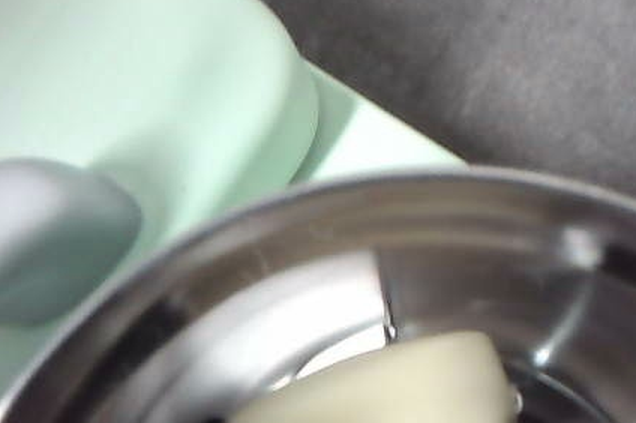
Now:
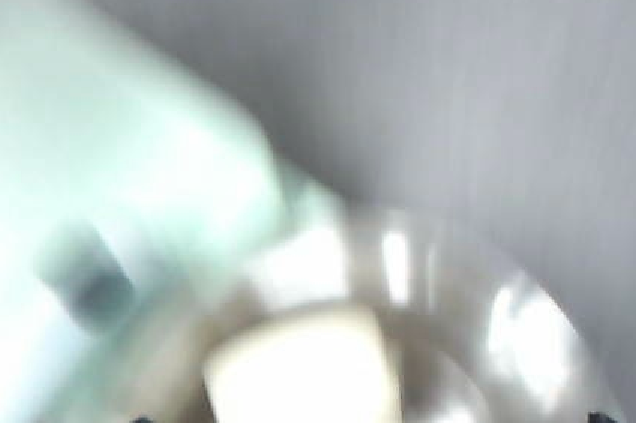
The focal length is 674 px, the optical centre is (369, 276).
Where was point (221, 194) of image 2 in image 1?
[191, 84]
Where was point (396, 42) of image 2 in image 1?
out of view
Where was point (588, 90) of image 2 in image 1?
out of view
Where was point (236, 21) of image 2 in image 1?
out of view
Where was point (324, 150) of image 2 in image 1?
[379, 5]
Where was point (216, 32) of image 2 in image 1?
out of view
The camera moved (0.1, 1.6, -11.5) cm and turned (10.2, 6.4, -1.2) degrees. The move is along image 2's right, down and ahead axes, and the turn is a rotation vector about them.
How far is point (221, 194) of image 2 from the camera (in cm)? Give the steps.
Match in image 1: (191, 84)
Lens distortion: small
Without the rotation = (191, 84) rotated by (-10.2, -6.4, 1.2) degrees = (118, 200)
Parallax in x = 118 − 221 = -103 px
Pixels from centre = 118 − 369 = -251 px
Depth = (focal length × move right − pixels from centre × move ahead) / parallax = (674 × 0.1 − (-251) × (-11.5)) / (-103) = (67.4 − 2886.5) / (-103) = -2819.1 / (-103) = 27.4 cm
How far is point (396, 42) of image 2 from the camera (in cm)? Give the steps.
Match in image 1: out of view, so can't triangulate
Estimated depth ≈ 41.0 cm
